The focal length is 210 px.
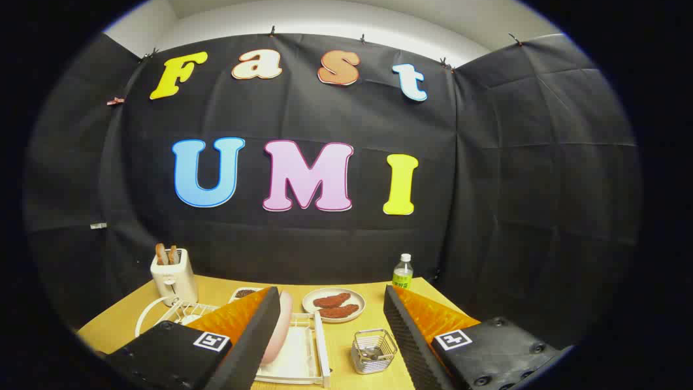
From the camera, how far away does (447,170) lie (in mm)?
1022

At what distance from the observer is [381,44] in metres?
0.920

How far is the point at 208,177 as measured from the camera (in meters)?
0.711

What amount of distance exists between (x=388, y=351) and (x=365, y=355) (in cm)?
5.6

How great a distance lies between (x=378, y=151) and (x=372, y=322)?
2.460 feet

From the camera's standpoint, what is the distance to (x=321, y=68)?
0.834 metres

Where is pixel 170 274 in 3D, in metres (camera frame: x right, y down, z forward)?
(-0.489, 0.248, 0.403)

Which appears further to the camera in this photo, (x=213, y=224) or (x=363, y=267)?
(x=363, y=267)

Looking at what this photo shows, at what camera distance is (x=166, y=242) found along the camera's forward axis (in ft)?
2.154

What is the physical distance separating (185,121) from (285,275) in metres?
0.876

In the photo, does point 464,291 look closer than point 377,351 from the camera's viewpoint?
No

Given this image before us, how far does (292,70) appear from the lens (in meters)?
0.794

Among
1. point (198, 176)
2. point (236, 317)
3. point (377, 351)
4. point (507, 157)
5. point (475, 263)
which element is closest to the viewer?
point (236, 317)

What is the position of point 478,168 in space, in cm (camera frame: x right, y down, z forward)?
(67.8, -16.3, 94.3)

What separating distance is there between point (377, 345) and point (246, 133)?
0.901 m

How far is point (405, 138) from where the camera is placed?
0.947 meters

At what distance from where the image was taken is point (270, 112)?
0.775 meters

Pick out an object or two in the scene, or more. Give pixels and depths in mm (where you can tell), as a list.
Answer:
- white dish rack (304, 357): 329 mm
- tray (244, 293)
- toaster (174, 276): 410 mm
- pink sausage (278, 334)
- little wire basket (373, 351)
- small bottle (403, 271): 590 mm
